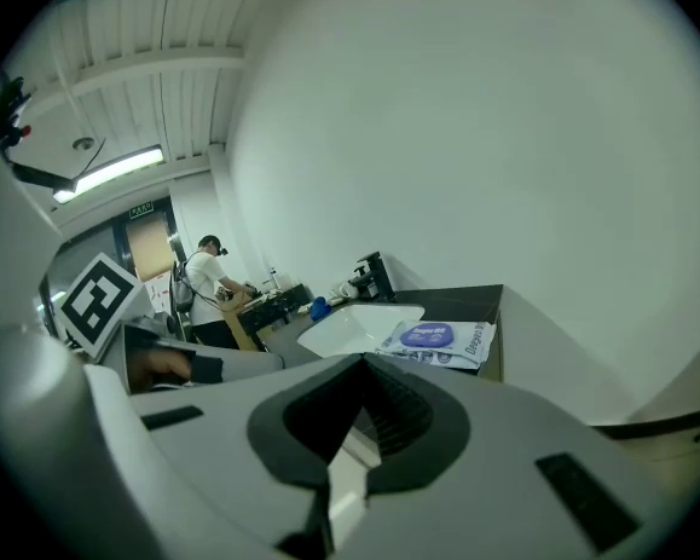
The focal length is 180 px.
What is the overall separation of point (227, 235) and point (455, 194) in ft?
8.63

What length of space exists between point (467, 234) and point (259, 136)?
1.49m

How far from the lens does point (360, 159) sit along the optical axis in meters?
0.57

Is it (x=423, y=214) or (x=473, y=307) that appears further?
(x=423, y=214)

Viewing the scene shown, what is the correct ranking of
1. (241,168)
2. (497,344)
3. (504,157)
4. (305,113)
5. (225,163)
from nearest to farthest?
(504,157) → (497,344) → (305,113) → (241,168) → (225,163)

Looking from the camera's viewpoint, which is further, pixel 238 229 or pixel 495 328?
pixel 238 229

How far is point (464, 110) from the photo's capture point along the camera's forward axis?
28.5 centimetres

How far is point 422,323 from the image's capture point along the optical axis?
1.240 ft

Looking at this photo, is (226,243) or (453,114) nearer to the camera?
(453,114)

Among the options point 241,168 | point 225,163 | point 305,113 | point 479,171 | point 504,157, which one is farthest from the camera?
point 225,163

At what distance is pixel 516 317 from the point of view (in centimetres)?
39.9

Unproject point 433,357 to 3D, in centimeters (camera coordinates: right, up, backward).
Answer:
(13.9, -13.4, -28.1)

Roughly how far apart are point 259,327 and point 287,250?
22.98 inches

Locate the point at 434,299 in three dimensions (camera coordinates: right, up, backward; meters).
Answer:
(0.255, -0.061, -0.519)

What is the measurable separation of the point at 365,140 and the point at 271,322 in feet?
3.82

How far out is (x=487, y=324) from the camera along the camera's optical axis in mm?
280

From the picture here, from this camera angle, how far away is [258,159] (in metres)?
1.18

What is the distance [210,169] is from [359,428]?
9.816 ft

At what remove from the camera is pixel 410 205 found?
20.46 inches

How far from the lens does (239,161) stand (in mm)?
1501

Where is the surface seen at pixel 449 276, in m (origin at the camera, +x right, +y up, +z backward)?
(0.308, 0.008, -0.522)

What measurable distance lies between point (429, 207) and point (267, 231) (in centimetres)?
142.8

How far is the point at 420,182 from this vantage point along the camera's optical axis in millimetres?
464
